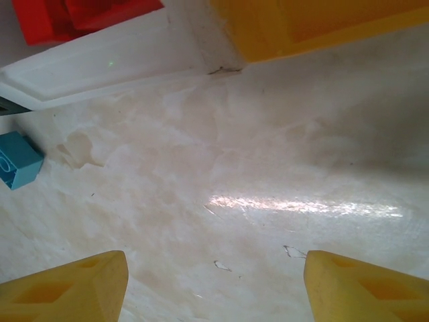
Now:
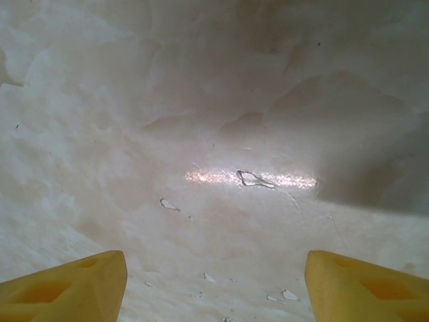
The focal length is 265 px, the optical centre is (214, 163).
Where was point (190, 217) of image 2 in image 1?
[240, 277]
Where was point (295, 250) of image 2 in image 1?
hidden
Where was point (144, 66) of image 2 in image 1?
[208, 164]
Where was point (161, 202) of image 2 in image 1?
[215, 263]
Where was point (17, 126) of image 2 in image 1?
[92, 194]
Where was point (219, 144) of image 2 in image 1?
[268, 224]
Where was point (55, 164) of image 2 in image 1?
[122, 225]
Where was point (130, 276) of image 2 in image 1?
[180, 320]
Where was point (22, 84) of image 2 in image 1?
[102, 165]
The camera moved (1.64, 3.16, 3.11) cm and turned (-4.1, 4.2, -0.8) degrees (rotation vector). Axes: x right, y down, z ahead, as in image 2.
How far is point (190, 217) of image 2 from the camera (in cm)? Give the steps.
In image 1: (240, 277)
Lens distortion: small
Without the rotation = (240, 277) rotated by (4.1, -4.2, 0.8) degrees = (219, 255)
Shift in y = 255 - 217 = 38 px
Pixels from centre = 255 - 163 = 92 px
Depth = (focal length × move down - pixels from centre × move ahead) / shift = (265 × 3.16 - 92 × 3.11) / 38 = (837.4 - 286.12) / 38 = 551.28 / 38 = 14.5 cm
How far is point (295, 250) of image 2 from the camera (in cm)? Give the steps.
In image 1: hidden, so can't triangulate
Depth by eye ≈ 12.7 cm
